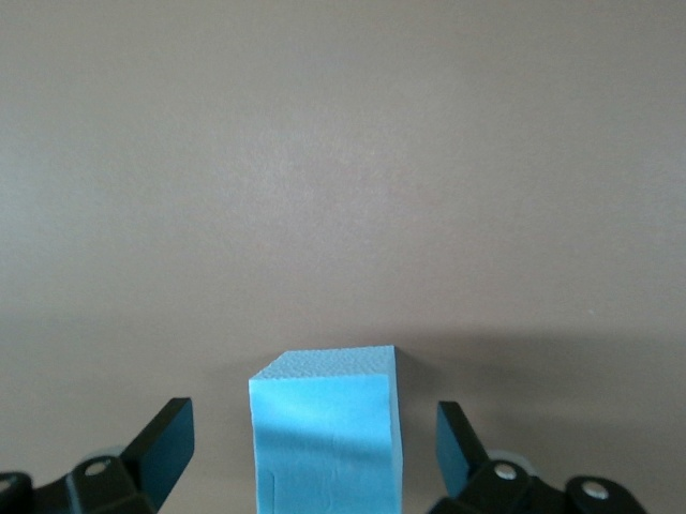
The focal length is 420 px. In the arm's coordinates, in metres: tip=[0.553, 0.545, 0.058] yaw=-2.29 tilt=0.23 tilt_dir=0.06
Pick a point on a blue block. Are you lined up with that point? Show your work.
Blue block: at (327, 429)
Where the gripper would land: (318, 409)
Error right in the image ≈ 0.006 m
Error up in the image ≈ -0.004 m
Image right, in the arm's axes = (cos(yaw), sin(yaw)) = (cos(-2.29), sin(-2.29)) = (-0.659, -0.752)
Image up, in the arm's axes = (-sin(yaw), cos(yaw)) = (0.752, -0.659)
Move = error right × image right + error up × image up = 0.006 × (-0.659, -0.752) + (-0.004) × (0.752, -0.659) = (-0.007, -0.002) m
Goal = tip + move = (0.553, 0.545) + (-0.007, -0.002) = (0.546, 0.543) m
Distance to move = √((-0.007)² + (-0.002)²) = 0.007 m
Lined up (within 0.02 m)? 0.007 < 0.02, so yes
